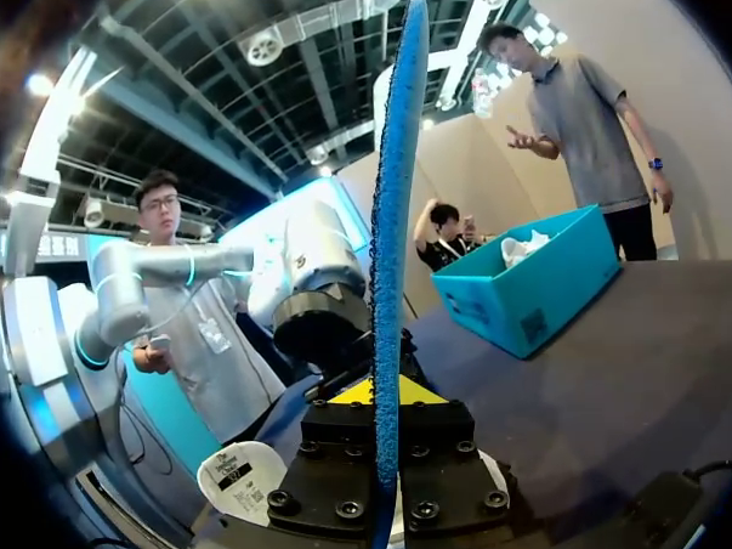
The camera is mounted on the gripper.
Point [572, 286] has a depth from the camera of 1.0 ft.
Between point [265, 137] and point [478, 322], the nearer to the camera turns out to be point [478, 322].
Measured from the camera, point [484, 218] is 6.3 ft away.
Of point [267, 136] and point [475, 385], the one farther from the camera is point [267, 136].
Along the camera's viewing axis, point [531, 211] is 6.2 ft out.
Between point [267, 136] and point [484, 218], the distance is 15.2 ft.
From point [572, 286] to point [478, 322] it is 0.6 ft.
